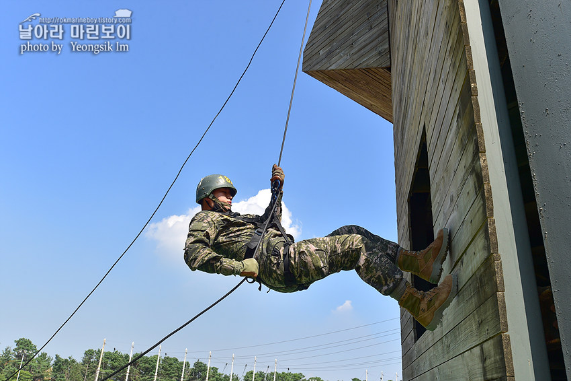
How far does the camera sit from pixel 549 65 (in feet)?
5.66

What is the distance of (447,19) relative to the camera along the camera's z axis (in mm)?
2723

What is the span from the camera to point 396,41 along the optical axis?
589 centimetres

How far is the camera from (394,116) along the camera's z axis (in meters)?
6.46

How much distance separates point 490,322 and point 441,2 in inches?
81.0

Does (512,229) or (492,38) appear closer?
(512,229)

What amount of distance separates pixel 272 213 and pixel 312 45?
18.7ft

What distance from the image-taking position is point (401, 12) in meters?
5.27

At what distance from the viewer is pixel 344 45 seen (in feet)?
26.2

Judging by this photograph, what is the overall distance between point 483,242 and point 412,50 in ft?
9.44

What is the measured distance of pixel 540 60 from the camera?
1777 millimetres

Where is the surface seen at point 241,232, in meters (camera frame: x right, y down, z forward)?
(-0.41, 0.39, 4.16)

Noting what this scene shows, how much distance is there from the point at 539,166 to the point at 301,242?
7.29 feet

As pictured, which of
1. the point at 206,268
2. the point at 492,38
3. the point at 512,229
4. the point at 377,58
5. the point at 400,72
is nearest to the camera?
the point at 512,229

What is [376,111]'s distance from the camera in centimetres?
909

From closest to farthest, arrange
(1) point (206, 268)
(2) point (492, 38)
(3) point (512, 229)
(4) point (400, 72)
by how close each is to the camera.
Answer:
(3) point (512, 229), (2) point (492, 38), (1) point (206, 268), (4) point (400, 72)

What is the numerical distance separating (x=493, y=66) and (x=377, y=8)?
5.70 meters

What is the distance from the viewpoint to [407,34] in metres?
4.75

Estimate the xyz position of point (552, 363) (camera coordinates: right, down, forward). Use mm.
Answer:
(1411, 914, 2375)

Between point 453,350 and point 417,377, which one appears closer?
point 453,350

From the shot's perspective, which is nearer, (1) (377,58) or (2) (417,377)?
(2) (417,377)

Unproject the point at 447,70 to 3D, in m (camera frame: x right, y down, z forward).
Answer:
(0.99, -0.73, 2.74)

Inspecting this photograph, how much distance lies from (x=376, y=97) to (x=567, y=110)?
7015 millimetres
